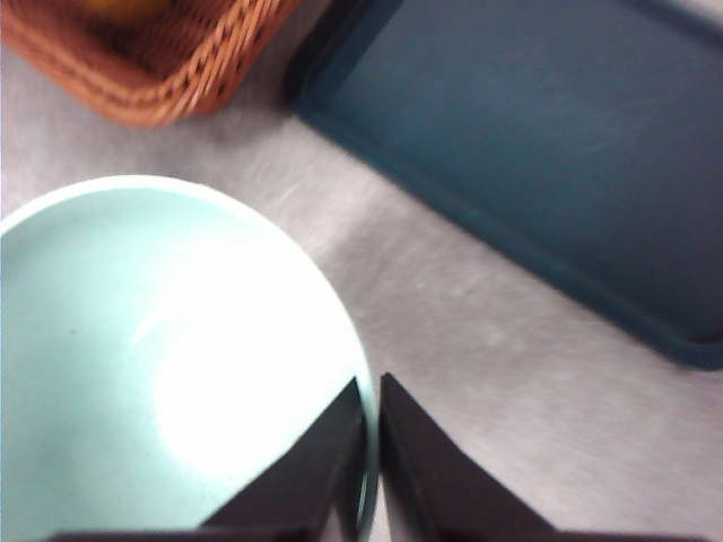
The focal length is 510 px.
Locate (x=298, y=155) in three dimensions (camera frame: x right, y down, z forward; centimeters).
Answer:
(-3.9, -6.3, 27.8)

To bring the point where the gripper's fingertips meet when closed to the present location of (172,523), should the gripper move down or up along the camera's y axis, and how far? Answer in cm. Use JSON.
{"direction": "down", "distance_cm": 4.0}

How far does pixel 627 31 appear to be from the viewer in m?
0.265

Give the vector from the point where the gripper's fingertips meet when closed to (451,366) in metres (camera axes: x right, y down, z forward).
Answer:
(0.039, 0.018, 0.127)

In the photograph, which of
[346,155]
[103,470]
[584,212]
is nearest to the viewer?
[103,470]

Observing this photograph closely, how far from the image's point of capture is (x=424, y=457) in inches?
3.28

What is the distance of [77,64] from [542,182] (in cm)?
22.6

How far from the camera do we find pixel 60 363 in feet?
0.465

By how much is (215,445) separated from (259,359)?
2.8 cm

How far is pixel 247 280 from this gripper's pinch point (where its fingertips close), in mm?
49

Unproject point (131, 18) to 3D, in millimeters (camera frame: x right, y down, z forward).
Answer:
(-130, -137, 279)

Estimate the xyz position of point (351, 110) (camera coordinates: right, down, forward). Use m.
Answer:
(-0.010, -0.086, 0.276)

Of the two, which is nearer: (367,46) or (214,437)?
(214,437)

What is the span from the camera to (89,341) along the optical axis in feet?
0.478

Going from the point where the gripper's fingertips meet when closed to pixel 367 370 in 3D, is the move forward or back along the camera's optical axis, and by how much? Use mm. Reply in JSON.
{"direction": "back", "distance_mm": 17}

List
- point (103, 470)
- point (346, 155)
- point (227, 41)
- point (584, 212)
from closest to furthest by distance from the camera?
point (103, 470), point (227, 41), point (584, 212), point (346, 155)

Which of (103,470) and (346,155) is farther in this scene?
(346,155)

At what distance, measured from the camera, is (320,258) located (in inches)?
10.52

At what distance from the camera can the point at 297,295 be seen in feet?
0.462

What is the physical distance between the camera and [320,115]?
0.277 m

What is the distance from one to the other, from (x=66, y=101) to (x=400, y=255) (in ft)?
0.718

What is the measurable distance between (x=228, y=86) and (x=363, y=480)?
226 mm

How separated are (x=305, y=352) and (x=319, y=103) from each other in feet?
0.582

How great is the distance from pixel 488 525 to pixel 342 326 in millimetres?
49

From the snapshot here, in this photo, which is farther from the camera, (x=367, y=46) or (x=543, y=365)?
(x=367, y=46)

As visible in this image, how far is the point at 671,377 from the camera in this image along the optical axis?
23.8 centimetres

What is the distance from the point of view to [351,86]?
0.913 ft
